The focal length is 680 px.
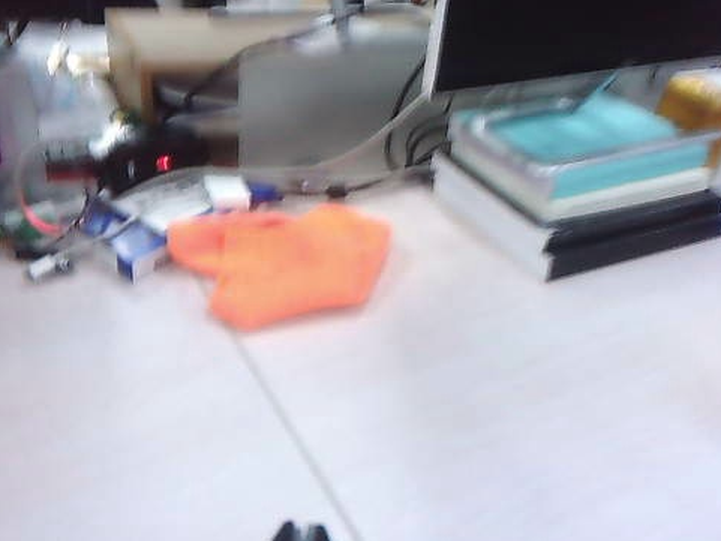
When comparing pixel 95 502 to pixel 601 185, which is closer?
pixel 95 502

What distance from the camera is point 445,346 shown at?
60.0 cm

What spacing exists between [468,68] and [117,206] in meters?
0.372

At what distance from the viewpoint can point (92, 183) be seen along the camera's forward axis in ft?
2.358

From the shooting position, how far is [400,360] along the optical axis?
1.898ft

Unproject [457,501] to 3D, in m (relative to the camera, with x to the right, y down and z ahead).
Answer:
(0.066, 0.157, 0.465)

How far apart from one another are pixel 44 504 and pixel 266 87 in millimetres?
466

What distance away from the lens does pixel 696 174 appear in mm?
805

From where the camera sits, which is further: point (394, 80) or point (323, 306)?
point (394, 80)

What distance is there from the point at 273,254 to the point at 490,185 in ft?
0.890

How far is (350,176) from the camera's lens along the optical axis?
83.5 centimetres

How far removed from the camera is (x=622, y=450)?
52.1 cm

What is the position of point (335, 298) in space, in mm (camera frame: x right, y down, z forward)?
(-23, 26, 613)

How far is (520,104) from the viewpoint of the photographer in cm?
86.0

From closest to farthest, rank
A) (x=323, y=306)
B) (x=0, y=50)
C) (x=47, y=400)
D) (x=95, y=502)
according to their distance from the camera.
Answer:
(x=95, y=502)
(x=47, y=400)
(x=323, y=306)
(x=0, y=50)

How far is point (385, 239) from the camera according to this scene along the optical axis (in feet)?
2.266

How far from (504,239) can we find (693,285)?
0.206 m

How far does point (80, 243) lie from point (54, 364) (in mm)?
148

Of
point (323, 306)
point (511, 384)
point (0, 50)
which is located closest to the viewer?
point (511, 384)

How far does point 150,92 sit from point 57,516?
1.553 ft

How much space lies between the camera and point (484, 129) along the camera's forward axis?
0.773 meters

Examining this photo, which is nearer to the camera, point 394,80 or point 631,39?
point 631,39

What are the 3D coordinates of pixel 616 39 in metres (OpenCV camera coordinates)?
(0.269, -0.242, 0.710)
